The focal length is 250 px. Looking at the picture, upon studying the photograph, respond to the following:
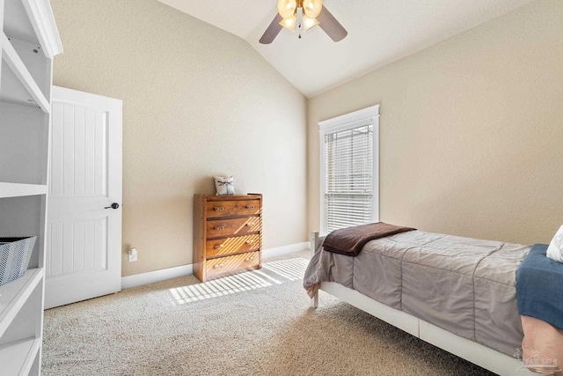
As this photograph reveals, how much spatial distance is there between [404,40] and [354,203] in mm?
2088

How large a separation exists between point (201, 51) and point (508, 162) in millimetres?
3579

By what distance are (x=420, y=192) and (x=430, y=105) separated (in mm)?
981

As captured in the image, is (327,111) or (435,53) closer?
(435,53)

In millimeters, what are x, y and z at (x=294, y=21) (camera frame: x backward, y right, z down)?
(-2184, 110, -1435)

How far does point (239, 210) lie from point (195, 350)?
5.56 ft

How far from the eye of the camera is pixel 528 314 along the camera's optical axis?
1.12 m

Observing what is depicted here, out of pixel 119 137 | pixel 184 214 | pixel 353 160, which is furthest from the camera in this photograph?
pixel 353 160

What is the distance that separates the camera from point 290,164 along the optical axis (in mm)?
4199

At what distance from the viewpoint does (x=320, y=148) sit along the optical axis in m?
4.16

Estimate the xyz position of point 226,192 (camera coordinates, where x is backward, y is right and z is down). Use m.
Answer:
(-3.24, -0.70, 0.06)

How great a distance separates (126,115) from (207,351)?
246 cm

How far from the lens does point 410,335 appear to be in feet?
6.19

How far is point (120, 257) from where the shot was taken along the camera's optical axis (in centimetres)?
265

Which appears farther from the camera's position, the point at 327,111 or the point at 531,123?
the point at 327,111

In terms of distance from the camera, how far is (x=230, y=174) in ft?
11.5

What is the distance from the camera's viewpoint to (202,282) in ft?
9.61

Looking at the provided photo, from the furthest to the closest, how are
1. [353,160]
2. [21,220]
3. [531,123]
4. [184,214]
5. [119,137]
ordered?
[353,160] > [184,214] > [119,137] > [531,123] > [21,220]

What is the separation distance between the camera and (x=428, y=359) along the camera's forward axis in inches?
63.3

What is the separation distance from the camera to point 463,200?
2582 mm

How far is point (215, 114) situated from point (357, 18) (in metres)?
2.02

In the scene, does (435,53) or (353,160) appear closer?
(435,53)

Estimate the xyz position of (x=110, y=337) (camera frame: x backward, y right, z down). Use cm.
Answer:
(-186, -126, 110)
